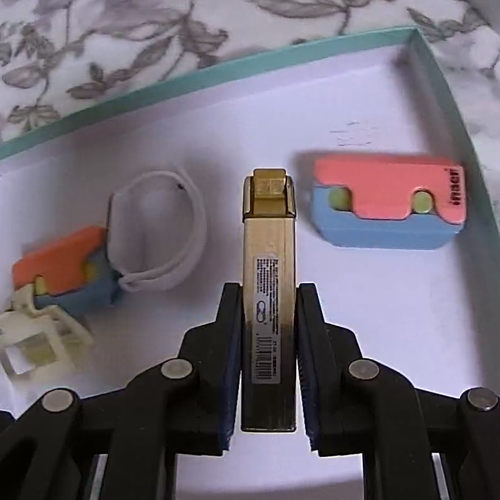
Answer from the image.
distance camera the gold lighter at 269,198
around 12.3 cm

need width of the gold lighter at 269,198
around 1.4 cm

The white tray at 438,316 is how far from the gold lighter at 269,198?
around 11.0 cm

